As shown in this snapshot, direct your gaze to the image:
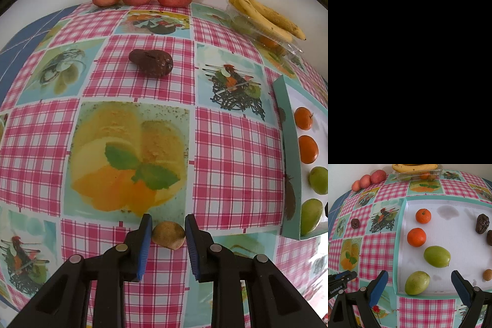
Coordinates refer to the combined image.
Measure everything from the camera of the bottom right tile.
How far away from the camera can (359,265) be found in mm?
209

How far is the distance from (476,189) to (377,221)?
0.386m

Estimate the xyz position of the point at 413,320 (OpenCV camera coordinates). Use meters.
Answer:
(0.002, 0.166, 0.137)

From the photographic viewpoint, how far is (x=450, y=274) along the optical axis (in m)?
0.155

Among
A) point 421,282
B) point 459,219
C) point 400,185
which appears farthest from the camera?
point 400,185

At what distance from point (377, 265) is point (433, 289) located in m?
0.141

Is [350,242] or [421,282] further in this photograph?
[350,242]

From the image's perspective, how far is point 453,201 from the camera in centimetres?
18.7

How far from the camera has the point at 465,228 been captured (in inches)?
6.82

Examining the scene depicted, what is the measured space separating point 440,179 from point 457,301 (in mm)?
400

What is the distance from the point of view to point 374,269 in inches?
7.68

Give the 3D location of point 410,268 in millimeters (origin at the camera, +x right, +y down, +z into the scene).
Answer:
(1, 48, 176)

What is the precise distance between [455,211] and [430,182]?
0.533 feet

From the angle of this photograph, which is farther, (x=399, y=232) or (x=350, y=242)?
(x=350, y=242)

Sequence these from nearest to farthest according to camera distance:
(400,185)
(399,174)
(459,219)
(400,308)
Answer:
1. (400,308)
2. (459,219)
3. (399,174)
4. (400,185)

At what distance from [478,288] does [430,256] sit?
99 mm

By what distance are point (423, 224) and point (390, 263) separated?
11.9cm

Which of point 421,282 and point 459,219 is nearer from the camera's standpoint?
point 421,282

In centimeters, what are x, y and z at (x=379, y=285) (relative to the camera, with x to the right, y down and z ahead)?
(-3.4, 4.2, 8.4)

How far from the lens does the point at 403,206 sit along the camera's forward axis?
19.8cm

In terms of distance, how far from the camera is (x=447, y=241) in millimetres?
175

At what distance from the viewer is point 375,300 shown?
6.7 cm

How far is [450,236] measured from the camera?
176 mm
